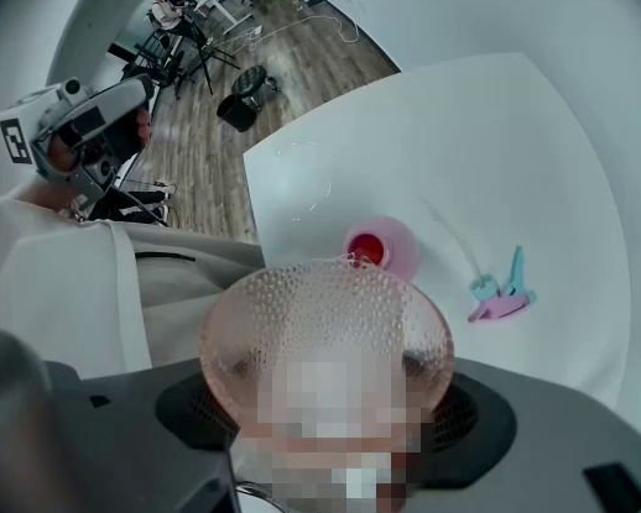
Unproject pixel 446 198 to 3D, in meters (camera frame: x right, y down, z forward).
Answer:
(0.160, -0.075, 0.208)

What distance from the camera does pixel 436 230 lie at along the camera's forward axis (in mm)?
212

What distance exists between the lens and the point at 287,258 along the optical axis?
0.958 ft

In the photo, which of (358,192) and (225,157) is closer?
(358,192)

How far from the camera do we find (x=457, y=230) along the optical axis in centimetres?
20.2

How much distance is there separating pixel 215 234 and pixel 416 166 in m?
1.625

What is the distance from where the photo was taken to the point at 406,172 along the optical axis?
228mm

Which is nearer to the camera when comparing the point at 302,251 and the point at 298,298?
the point at 298,298

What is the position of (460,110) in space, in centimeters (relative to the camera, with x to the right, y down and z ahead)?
(20.2, -21.5, 19.3)

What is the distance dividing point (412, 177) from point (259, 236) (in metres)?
0.255

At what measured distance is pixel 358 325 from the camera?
0.087 meters

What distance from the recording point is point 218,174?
4.953 ft

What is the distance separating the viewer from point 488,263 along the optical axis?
7.26 inches

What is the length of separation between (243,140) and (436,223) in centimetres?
173.9

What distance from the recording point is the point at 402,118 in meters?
0.228

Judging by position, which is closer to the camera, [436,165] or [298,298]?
[298,298]

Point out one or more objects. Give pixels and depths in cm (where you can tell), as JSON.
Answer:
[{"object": "pink dimpled cup", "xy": [326, 312], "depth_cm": 9.0}, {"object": "container", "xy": [380, 249], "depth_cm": 10.0}, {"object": "pink-and-blue clip", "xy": [503, 296]}]

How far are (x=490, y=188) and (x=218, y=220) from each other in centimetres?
170.3
